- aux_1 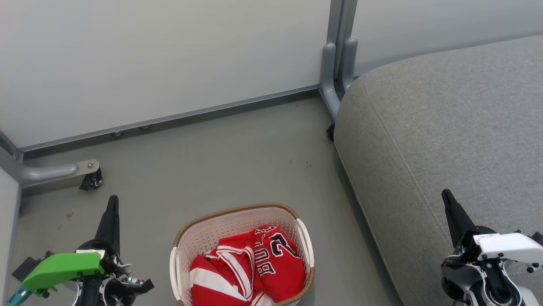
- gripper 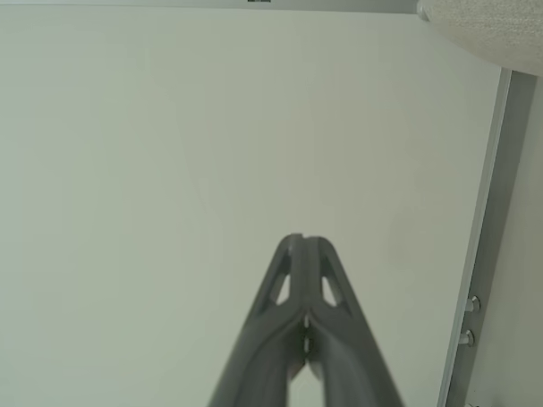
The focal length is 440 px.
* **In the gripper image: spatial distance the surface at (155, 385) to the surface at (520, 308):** 741 mm
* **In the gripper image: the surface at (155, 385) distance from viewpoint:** 919 mm
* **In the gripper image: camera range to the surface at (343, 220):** 801 mm
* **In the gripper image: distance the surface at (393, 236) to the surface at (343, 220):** 104 mm
